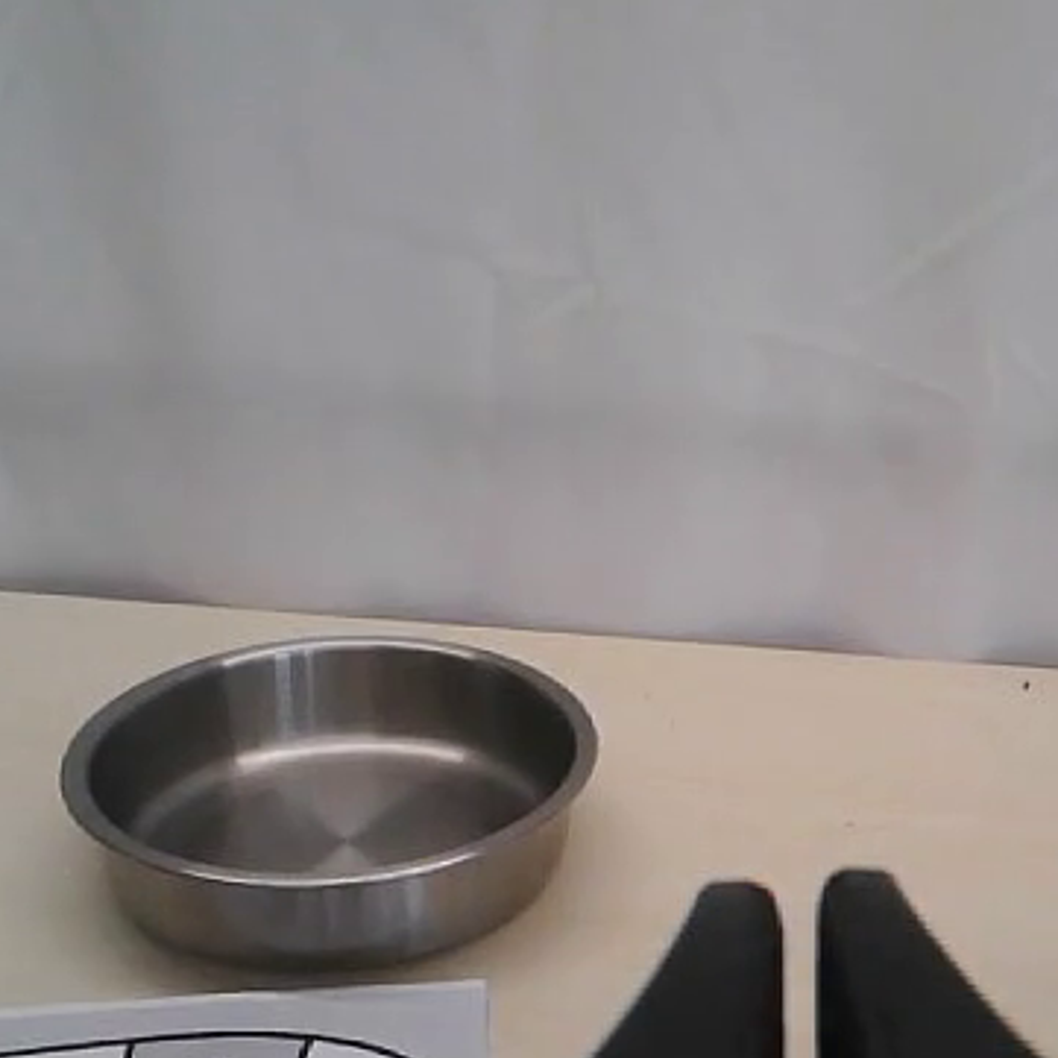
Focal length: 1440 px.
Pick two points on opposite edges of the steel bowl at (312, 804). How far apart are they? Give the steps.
Physical size ~ 15.8 cm
Edge pixels: (68, 803), (570, 803)
Apparent size = 570 - 68 = 502 px
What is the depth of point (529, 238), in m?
0.642
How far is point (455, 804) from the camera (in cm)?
55.7
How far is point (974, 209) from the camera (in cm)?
63.2
